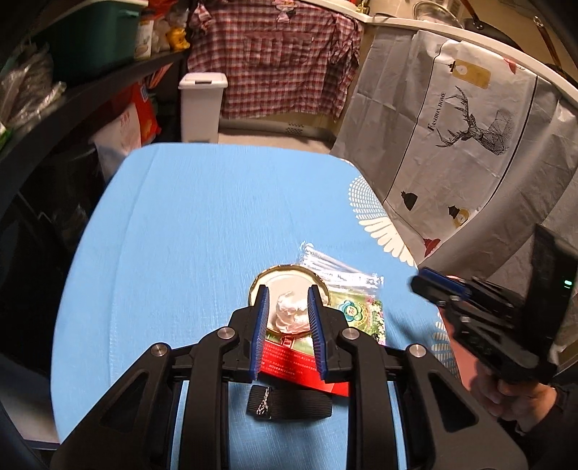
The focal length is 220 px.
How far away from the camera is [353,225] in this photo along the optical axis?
12.85 inches

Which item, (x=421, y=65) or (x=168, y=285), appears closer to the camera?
(x=168, y=285)

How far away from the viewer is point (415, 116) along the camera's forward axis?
539 millimetres

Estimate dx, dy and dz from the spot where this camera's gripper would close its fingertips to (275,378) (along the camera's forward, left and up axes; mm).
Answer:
(27, 12, -85)

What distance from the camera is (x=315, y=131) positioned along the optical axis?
1242 millimetres

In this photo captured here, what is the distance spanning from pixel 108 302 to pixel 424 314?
0.373 meters

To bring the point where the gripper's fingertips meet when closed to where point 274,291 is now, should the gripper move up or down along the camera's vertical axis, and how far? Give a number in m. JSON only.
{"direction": "down", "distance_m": 0.022}

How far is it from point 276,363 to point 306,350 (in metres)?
0.044

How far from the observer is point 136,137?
473 mm

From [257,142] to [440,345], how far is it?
3.786 feet

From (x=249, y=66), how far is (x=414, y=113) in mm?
749

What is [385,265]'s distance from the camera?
287 millimetres

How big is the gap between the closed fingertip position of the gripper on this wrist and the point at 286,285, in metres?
0.094

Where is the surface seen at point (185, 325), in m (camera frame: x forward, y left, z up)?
(0.176, 0.095, -0.083)

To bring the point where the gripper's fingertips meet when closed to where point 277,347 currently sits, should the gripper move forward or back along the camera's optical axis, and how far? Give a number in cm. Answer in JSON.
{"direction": "forward", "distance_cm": 2.2}

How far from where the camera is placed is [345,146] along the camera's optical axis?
100.1 centimetres

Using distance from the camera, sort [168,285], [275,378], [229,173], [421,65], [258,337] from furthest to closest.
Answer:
[421,65] > [229,173] > [168,285] > [275,378] > [258,337]

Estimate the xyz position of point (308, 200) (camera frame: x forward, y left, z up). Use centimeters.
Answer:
(33.9, -2.9, 5.4)

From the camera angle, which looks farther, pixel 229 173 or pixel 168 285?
pixel 229 173

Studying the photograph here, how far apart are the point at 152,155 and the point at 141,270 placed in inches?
9.26

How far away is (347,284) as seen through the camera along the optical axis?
241mm

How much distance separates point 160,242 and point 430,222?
666mm

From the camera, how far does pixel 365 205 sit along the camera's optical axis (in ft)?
1.211

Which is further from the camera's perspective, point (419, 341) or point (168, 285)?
point (419, 341)

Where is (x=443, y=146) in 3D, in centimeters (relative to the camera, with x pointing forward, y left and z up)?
(46.4, -42.2, 24.3)

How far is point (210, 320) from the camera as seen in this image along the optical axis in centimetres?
18.7

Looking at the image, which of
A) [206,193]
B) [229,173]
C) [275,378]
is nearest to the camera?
[275,378]
